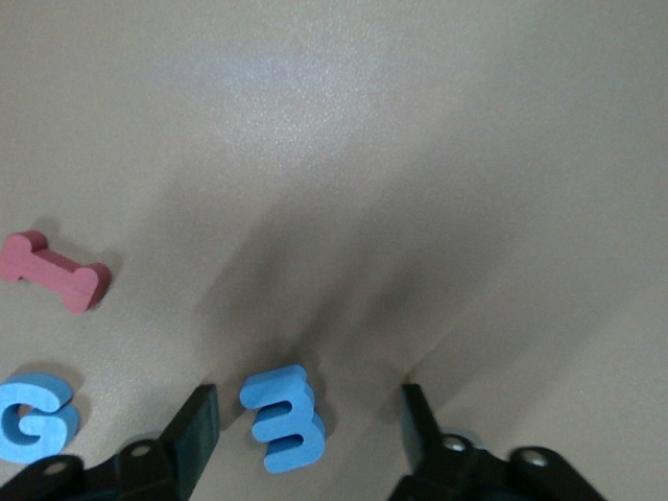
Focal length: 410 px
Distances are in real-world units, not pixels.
point-to-point distance the point at (279, 381)–the point at (371, 270)	52 millimeters.
distance camera to the point at (371, 270)	144 millimeters.
depth to the point at (344, 172)	138 millimeters.
range to the point at (279, 381)	145 millimeters.
the point at (541, 270) z distance from camera	147 millimeters.
the point at (485, 325) camera range	150 millimeters.
